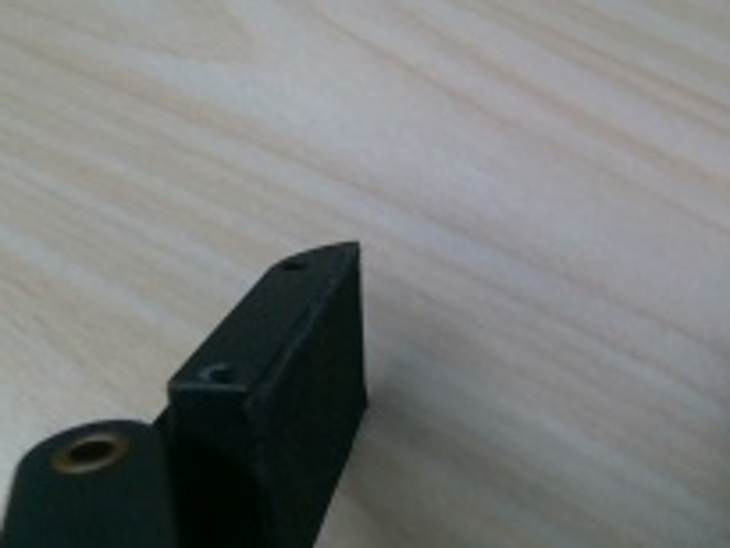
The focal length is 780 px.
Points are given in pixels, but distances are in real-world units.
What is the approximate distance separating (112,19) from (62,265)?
51mm

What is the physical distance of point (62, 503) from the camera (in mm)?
62

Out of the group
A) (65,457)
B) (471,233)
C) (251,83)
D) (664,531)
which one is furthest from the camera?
(251,83)

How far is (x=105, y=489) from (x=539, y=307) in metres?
0.068

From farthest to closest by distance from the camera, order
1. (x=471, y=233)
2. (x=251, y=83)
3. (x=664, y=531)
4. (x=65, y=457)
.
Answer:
(x=251, y=83) > (x=471, y=233) > (x=664, y=531) > (x=65, y=457)

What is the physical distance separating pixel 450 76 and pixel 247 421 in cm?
8.7

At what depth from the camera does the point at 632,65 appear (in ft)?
0.427

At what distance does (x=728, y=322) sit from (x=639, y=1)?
2.59 inches

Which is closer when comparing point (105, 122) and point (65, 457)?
point (65, 457)

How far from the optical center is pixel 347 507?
0.105 meters

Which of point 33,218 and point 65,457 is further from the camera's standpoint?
point 33,218

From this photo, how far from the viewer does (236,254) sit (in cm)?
12.4

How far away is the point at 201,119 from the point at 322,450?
76mm

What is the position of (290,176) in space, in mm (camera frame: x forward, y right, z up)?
(130, -11, 16)

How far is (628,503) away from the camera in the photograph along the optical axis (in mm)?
98

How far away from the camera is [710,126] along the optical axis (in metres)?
0.122

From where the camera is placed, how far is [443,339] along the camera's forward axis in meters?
0.113

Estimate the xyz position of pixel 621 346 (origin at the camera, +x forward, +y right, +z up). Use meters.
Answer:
(0.108, 0.037, -0.011)

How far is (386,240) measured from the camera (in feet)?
0.400

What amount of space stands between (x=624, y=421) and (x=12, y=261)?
9.5 centimetres

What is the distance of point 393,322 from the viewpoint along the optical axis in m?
0.115

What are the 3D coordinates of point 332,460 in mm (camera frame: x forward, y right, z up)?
(84, -3, -19)
